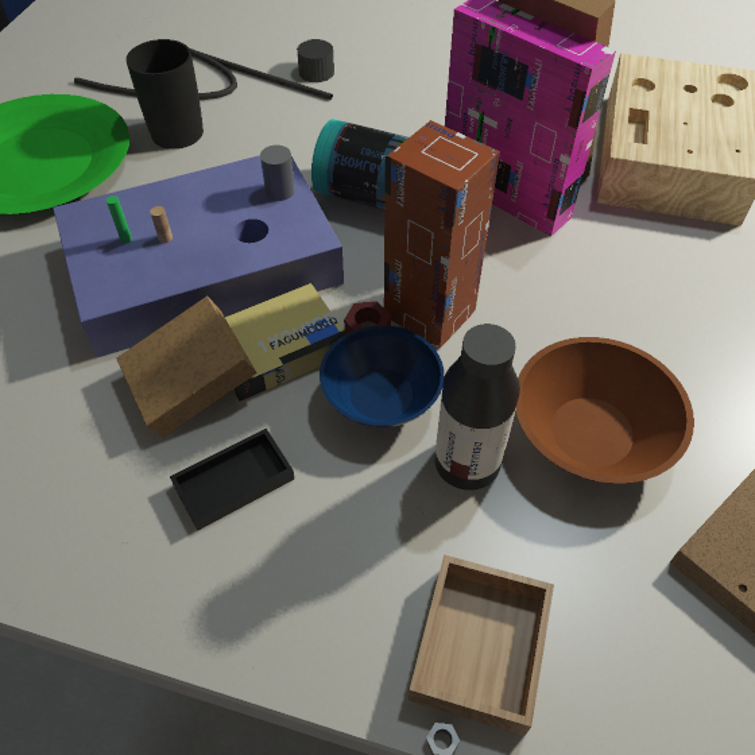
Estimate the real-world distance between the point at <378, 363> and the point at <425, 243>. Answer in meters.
0.102
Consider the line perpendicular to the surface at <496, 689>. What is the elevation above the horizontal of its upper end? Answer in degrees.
90
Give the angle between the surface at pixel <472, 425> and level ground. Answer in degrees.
90
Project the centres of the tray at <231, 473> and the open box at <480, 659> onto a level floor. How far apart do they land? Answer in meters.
0.196
